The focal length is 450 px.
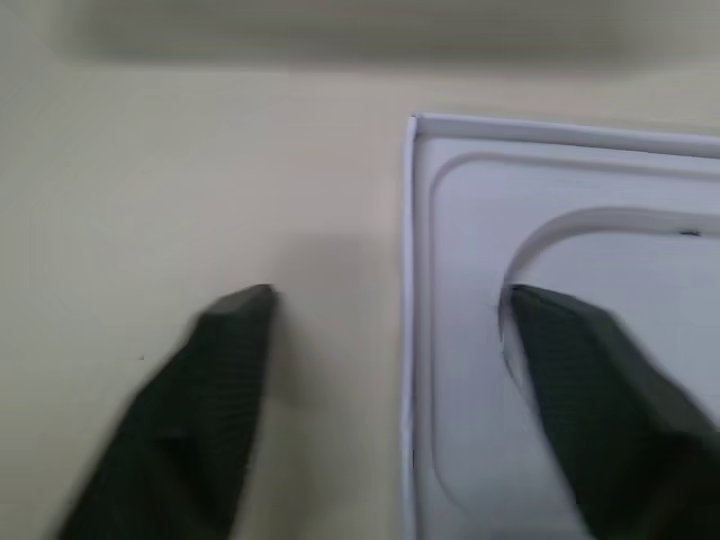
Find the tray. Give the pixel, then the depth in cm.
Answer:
(450, 338), 9.7 cm

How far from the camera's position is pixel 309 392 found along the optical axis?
97 mm

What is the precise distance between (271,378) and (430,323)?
3.7 cm

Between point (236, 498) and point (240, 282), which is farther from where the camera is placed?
point (240, 282)

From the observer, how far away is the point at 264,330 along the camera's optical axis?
0.284ft

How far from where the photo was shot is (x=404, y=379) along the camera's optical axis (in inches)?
3.60

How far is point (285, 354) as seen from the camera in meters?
0.099

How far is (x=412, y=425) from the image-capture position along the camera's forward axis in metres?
0.089

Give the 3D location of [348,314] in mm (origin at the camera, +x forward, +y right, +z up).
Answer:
(103, -1, -10)

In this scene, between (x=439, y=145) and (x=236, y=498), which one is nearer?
(x=236, y=498)

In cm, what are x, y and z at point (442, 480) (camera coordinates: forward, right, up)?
(8.7, 1.7, -4.2)

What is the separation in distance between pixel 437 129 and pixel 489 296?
45 millimetres

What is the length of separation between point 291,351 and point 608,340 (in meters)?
0.062

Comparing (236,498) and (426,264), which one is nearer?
(236,498)

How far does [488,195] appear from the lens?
10.8 cm

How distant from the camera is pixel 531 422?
0.095 metres

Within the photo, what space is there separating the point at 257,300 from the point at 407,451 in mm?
42

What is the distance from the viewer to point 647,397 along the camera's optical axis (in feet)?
0.204
